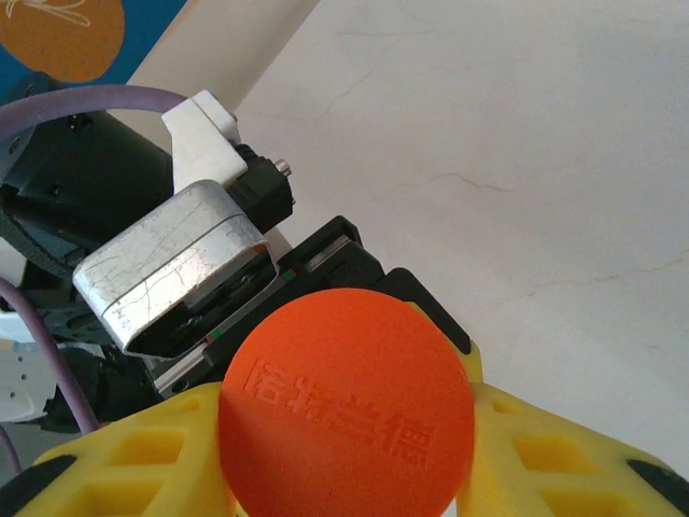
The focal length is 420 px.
The distance of the point at (523, 22) from the cap at (347, 409) is about 21.3 inches.
The distance from the camera to the cap at (347, 409) comes out to 2.9 inches.
Along the camera's viewing axis, the point at (290, 63) is 26.4 inches out.
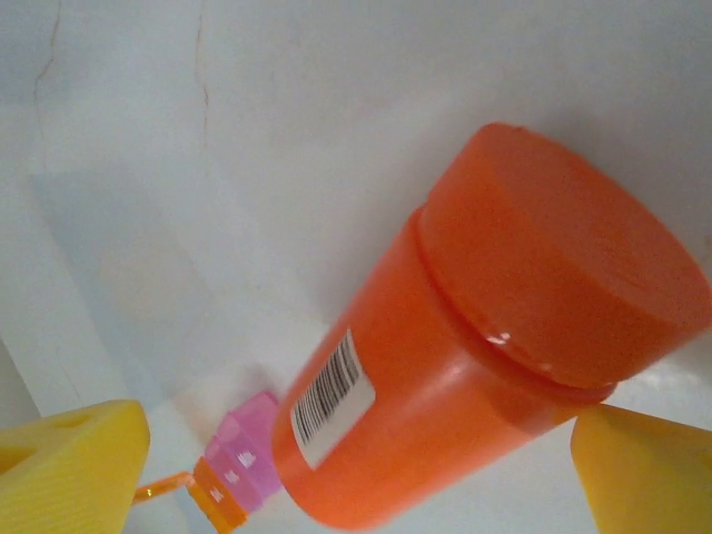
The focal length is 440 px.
The distance of the capped orange bottle at (478, 334) from the point at (152, 330) is about 9.5 inches.
The distance from the camera to the point at (549, 373) comes out to 2.8 inches.
Along the camera's viewing axis, the capped orange bottle at (478, 334) is 2.9 inches out.
